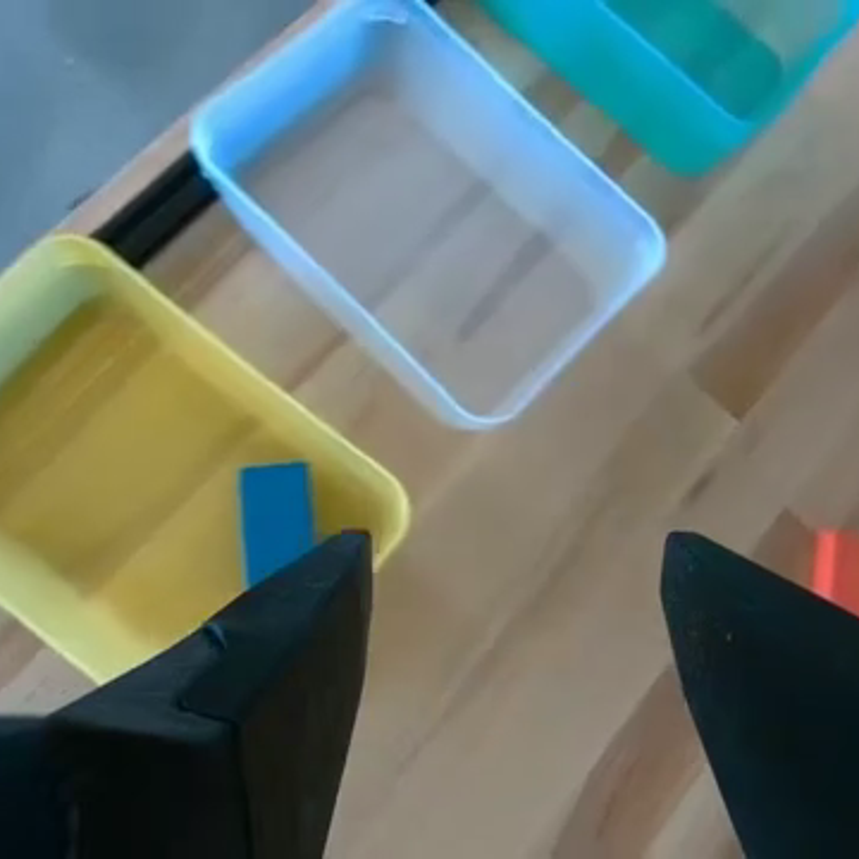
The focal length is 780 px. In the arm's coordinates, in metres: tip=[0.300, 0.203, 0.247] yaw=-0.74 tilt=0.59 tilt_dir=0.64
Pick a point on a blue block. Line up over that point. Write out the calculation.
Blue block: at (270, 518)
Going straight down, the gripper lands at: (416, 605)
Gap right in the picture ~ -0.064 m
Gap up in the picture ~ 0.036 m
Picture right, in the arm's axes = (cos(yaw), sin(yaw)) = (cos(-0.74), sin(-0.74)) = (0.738, -0.674)
Picture up, in the arm's axes = (-sin(yaw), cos(yaw)) = (0.674, 0.738)
Move = gap right * picture right + gap up * picture up = -0.064 * (0.738, -0.674) + 0.036 * (0.674, 0.738) = (-0.023, 0.070) m
Target = tip + move = (0.300, 0.203) + (-0.023, 0.070) = (0.277, 0.273) m
Distance to move = sqrt((-0.023)**2 + 0.070**2) = 0.074 m
Already lined up (within 0.02 m)? 0.074 >= 0.02, so no
